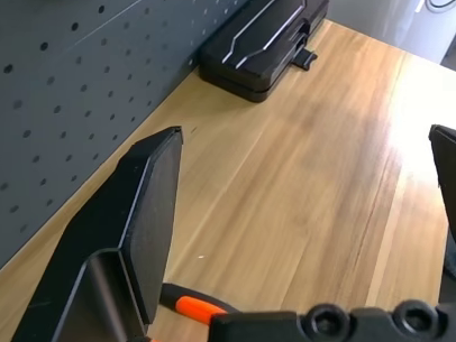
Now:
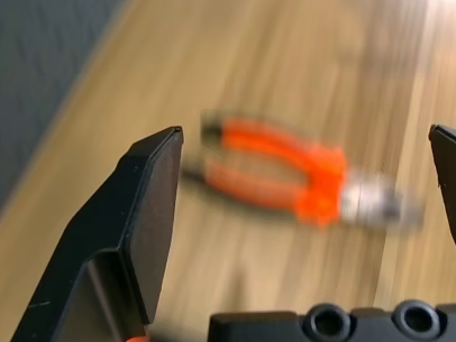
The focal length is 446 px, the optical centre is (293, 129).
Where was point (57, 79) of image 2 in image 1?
[31, 213]
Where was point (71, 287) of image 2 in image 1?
on the gripper
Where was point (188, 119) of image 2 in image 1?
hidden
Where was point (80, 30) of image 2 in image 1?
[68, 170]
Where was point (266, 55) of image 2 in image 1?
[237, 221]
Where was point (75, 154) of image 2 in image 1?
[21, 292]
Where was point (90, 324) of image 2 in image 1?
on the gripper
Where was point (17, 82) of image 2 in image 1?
out of view
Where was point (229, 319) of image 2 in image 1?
on the gripper
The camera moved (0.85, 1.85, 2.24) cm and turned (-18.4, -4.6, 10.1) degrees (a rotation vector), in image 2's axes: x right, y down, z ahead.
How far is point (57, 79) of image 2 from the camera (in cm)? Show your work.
In image 1: (31, 213)
Lens distortion: small
Without the rotation = (31, 213) rotated by (18.4, 4.6, -10.1) degrees = (87, 108)
Parallax in x = 87 − 57 = 30 px
Pixels from centre = 87 − 293 = -206 px
Depth = (focal length × move right − pixels from centre × move ahead) ÷ parallax = (446 × 0.85 − (-206) × 2.24) ÷ 30 = (379.1 − (-461.44)) ÷ 30 = 840.54 ÷ 30 = 28.0 cm
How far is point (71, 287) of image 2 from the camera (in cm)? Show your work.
In image 1: it moves with the camera, so can't triangulate
Depth by eye ≈ 7.2 cm
